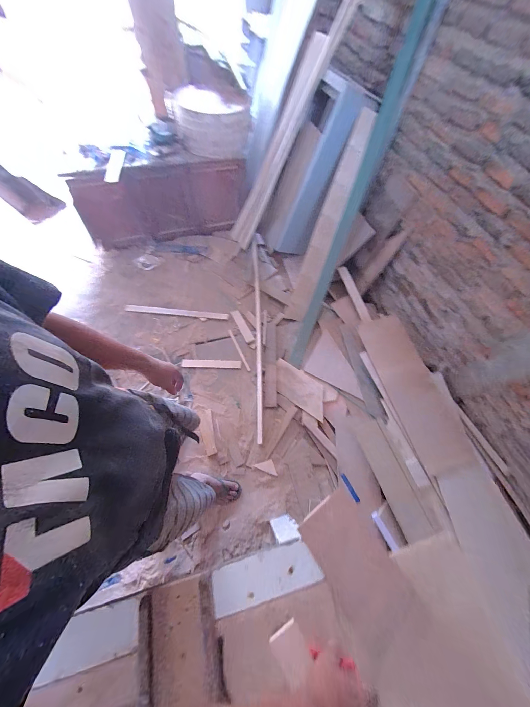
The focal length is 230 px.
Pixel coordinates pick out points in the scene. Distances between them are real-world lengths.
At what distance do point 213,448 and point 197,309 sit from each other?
3.179 ft

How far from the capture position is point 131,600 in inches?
16.92

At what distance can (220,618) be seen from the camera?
427 mm

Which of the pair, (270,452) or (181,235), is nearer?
(270,452)

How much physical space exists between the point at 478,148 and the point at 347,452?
1.487m

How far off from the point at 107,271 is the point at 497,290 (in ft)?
7.745

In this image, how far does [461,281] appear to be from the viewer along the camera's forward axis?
1.105 metres

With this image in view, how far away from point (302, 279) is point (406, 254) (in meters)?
0.673

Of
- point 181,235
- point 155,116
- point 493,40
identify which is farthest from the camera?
point 181,235

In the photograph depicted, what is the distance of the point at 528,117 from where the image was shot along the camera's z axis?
2.658 feet

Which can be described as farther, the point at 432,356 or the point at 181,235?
the point at 181,235

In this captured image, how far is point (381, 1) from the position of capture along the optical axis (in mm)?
1157

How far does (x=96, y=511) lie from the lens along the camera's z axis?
0.708ft

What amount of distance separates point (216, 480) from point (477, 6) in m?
2.281

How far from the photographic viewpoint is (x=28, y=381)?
187 millimetres

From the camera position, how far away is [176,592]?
1.418 feet

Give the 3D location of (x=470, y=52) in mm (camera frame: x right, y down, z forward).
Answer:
(879, -1288, 993)

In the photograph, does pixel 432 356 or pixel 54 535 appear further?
pixel 432 356

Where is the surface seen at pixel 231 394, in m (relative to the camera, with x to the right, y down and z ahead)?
(-0.204, 0.247, 1.403)

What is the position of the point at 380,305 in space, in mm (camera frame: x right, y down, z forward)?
(796, -331, 1592)

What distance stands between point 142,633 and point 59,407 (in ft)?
1.577

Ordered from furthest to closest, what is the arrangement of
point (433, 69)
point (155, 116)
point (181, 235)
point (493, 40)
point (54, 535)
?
point (181, 235) → point (155, 116) → point (433, 69) → point (493, 40) → point (54, 535)

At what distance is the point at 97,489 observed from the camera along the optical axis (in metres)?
0.224
